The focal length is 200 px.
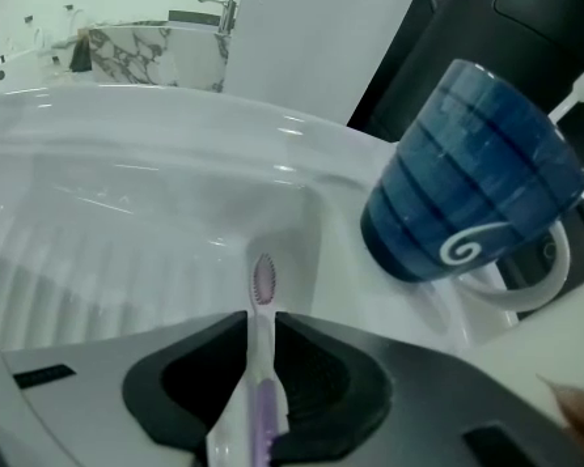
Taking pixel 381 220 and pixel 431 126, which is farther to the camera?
pixel 381 220

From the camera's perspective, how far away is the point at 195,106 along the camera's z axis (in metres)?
0.109

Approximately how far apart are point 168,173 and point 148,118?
4.4 cm

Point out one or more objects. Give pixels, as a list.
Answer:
- blue cup (479, 189)
- white toothbrush (578, 96)

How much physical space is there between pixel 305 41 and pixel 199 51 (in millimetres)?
380

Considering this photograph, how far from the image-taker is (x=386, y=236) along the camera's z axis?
0.305ft

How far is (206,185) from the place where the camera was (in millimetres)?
106

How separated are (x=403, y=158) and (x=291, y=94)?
0.975ft

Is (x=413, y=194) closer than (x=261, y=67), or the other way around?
(x=413, y=194)

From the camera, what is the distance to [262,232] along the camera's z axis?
5.10 inches

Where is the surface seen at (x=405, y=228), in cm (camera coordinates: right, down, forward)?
(4.9, -0.2, 8.2)

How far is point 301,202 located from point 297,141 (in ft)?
0.158

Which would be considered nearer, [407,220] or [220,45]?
[407,220]

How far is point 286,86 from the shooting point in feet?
0.906

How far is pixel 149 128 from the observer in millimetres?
93

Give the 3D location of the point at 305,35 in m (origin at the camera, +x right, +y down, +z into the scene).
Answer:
(0.032, -0.286, 0.212)

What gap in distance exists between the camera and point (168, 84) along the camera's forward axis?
42.5 cm

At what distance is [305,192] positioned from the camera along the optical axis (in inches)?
4.83
